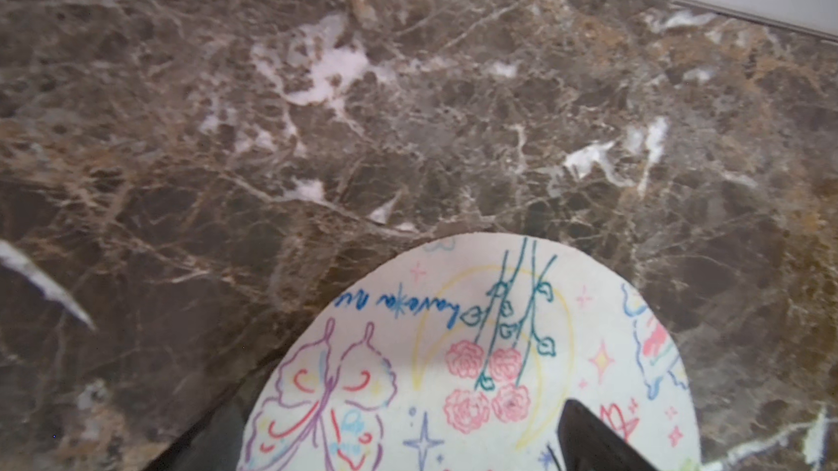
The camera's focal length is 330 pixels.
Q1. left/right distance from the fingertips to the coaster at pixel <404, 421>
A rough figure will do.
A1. Right 1 millimetre.

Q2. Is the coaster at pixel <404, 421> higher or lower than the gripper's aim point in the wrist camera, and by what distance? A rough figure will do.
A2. Down 7 millimetres.

